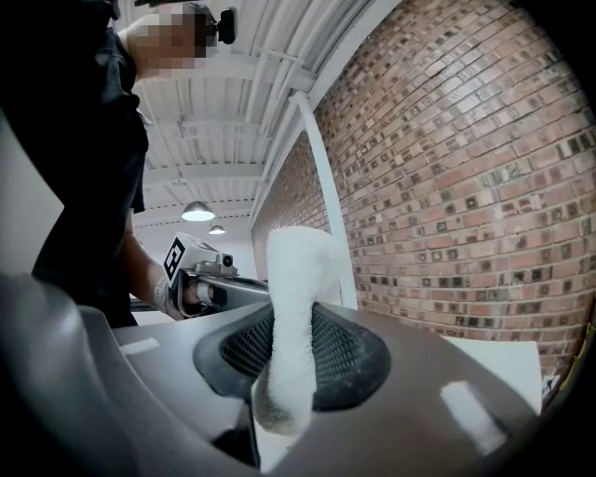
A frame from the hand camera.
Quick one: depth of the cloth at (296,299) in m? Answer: Estimated at 0.10 m.
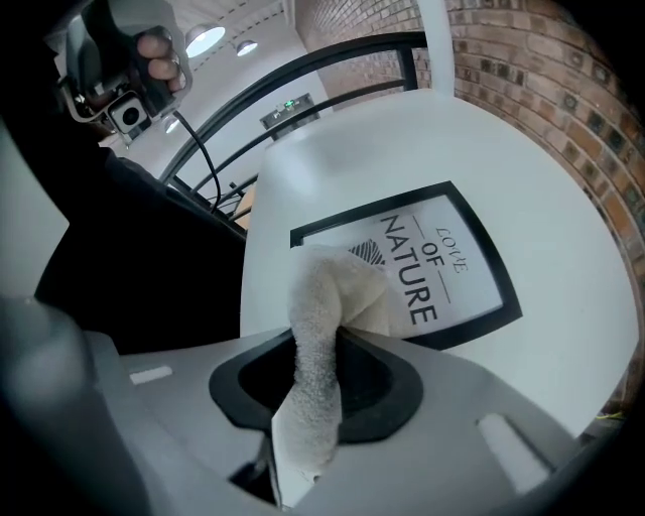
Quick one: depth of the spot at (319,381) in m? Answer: Estimated at 0.08 m.
